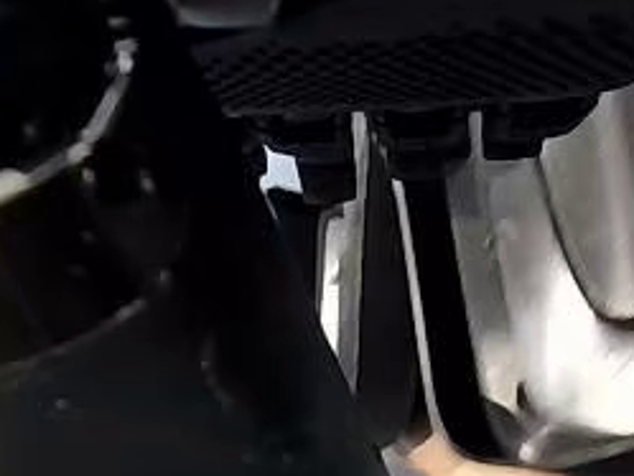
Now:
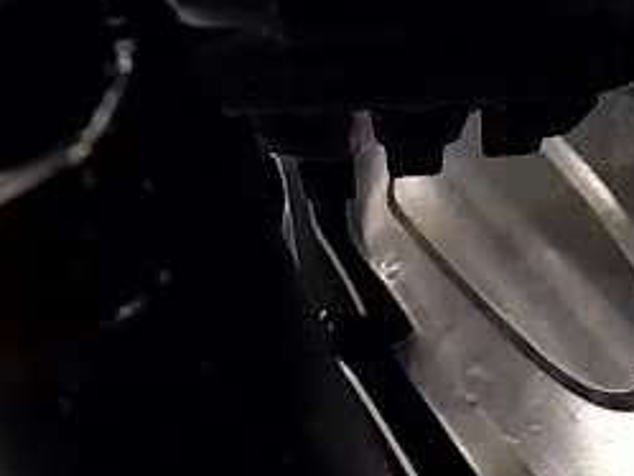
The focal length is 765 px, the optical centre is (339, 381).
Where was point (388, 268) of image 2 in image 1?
hidden
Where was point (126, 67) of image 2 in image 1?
on the gripper
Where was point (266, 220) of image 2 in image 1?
on the gripper
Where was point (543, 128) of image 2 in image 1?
on the gripper
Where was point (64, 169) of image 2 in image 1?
on the gripper
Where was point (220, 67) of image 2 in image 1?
on the gripper
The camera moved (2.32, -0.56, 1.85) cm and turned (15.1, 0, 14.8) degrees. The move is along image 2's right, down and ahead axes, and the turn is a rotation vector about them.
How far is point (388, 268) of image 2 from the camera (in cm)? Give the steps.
Match in image 1: hidden, so can't triangulate
Depth ≈ 35.1 cm
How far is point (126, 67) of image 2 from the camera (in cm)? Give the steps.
Match in image 1: it moves with the camera, so can't triangulate
Depth ≈ 4.9 cm
